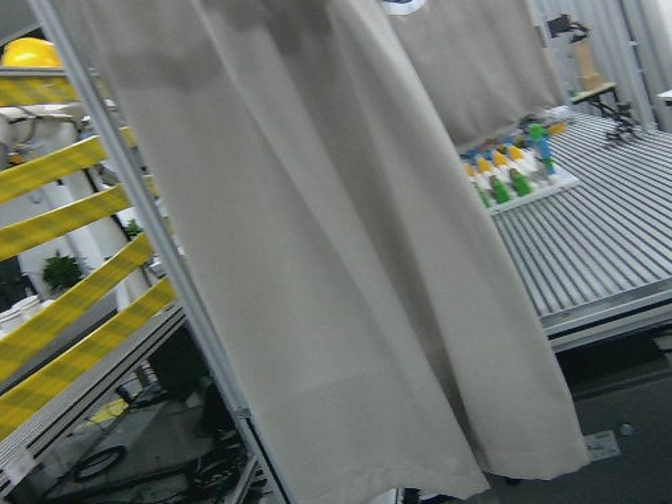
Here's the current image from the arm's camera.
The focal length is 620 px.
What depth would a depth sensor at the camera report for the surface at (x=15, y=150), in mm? 2052 mm
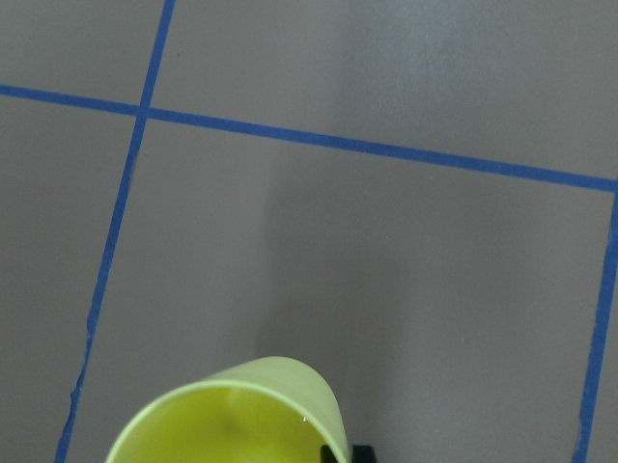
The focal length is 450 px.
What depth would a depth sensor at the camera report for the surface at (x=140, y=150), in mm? 399 mm
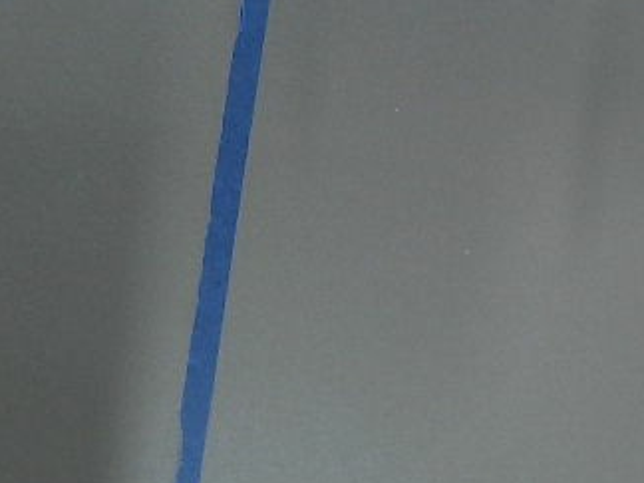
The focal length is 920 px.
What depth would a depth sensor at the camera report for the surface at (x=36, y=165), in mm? 320 mm
